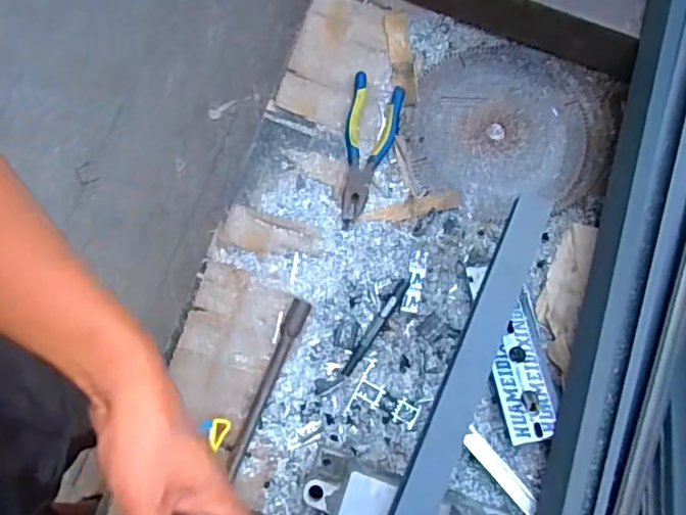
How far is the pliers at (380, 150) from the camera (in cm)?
73.2
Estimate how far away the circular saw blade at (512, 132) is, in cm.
76.6
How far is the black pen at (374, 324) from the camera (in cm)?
67.5
